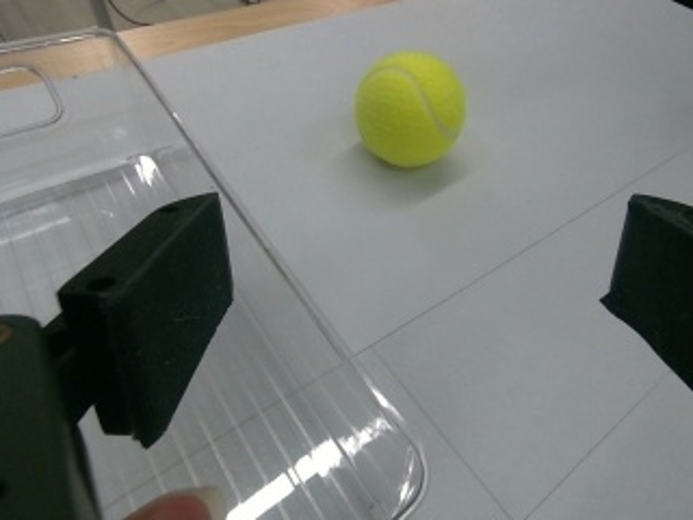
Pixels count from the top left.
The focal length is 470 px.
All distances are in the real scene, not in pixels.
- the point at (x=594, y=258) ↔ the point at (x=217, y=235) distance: 226 millimeters.
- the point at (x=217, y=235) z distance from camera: 99 millimeters.
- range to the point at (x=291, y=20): 476 millimeters.
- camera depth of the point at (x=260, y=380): 201 millimeters.
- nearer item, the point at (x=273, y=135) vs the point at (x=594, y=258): The point at (x=594, y=258).
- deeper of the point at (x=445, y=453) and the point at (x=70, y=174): The point at (x=70, y=174).
